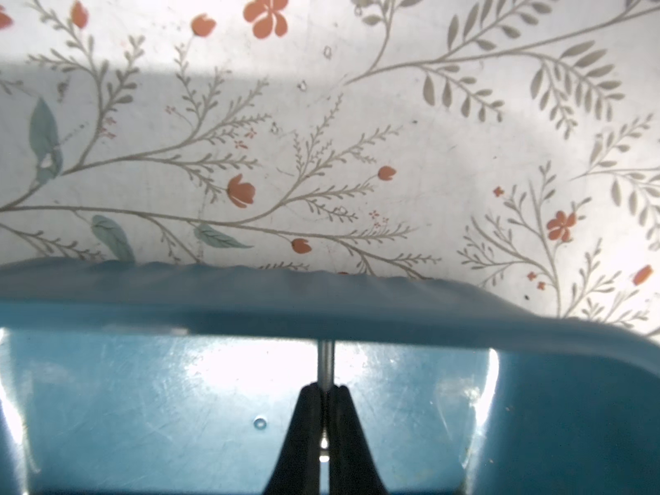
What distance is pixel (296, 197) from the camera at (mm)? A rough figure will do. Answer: 115 millimeters
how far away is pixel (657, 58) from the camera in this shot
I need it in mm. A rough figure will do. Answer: 110 millimeters
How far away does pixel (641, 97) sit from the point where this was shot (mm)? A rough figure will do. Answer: 113 millimeters
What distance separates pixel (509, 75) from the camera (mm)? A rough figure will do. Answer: 109 millimeters
